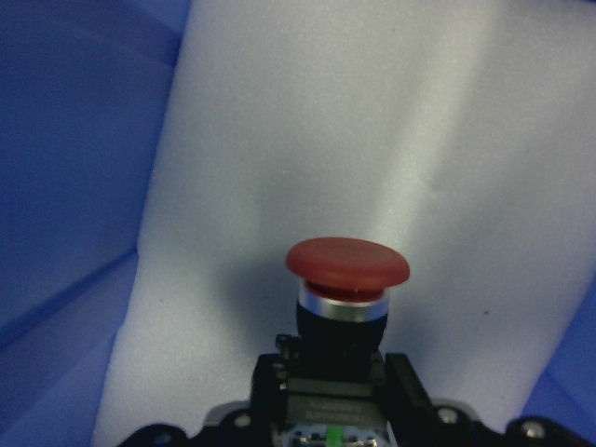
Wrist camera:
### Work out how long the red button at pixel (346, 265) is. Report lengths in cm.
4.1 centimetres

